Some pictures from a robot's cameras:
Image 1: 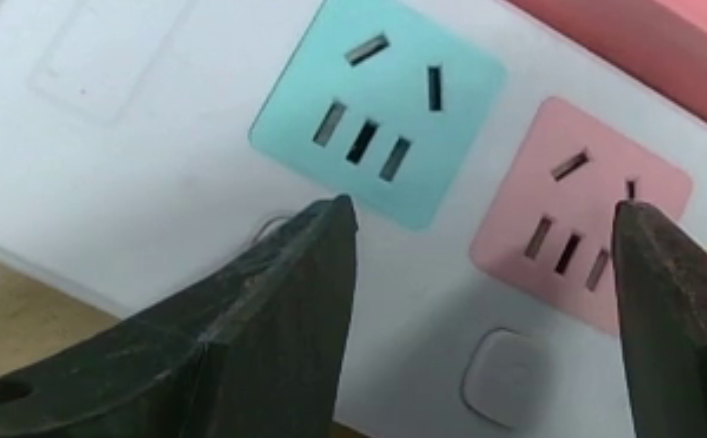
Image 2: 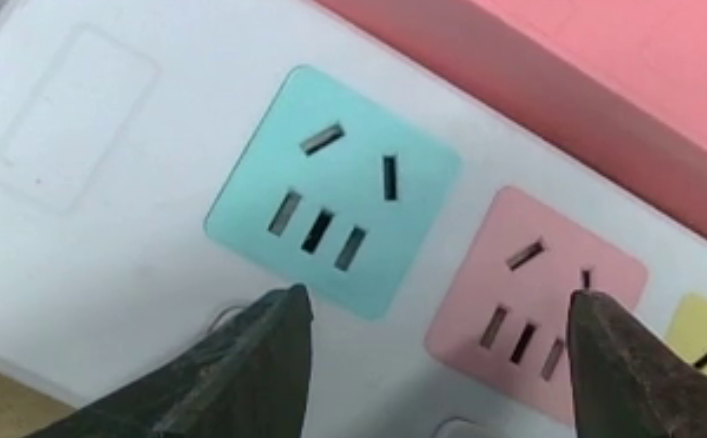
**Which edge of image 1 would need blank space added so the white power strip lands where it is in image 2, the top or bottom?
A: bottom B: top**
B

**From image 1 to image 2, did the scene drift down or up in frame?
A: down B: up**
A

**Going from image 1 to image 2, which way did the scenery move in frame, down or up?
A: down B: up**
A

